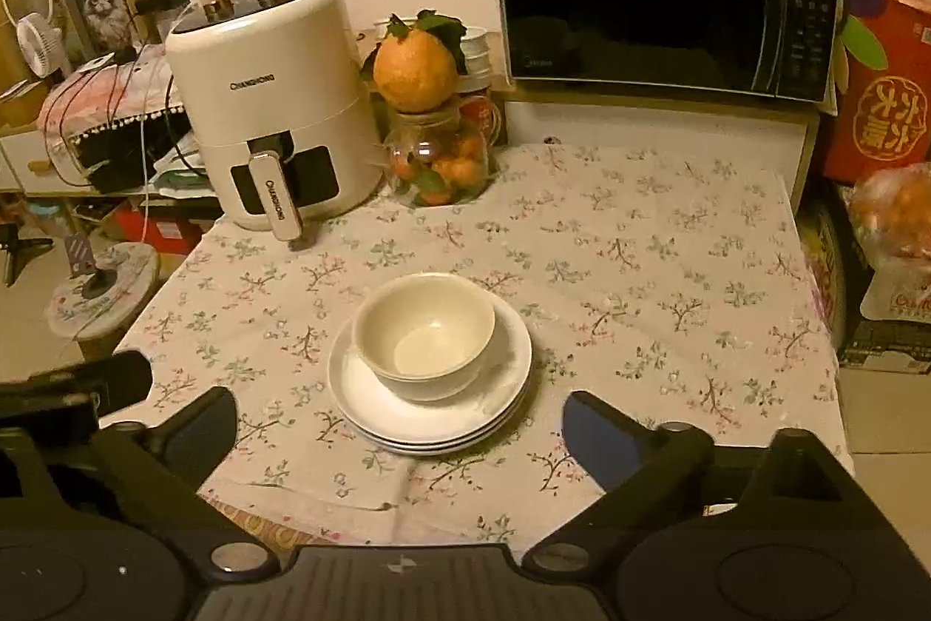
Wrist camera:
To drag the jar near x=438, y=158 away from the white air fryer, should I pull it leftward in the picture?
no

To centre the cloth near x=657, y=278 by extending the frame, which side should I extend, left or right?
right

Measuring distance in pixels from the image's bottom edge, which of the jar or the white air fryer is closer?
the jar

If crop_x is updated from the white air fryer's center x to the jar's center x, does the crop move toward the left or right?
right

